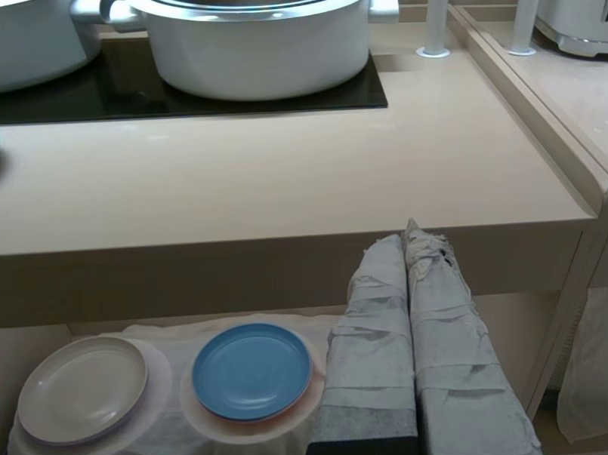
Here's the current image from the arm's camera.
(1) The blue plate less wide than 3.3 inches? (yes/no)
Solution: No
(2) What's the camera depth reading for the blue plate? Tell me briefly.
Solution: The estimated depth of the blue plate from the camera is 31.7 inches.
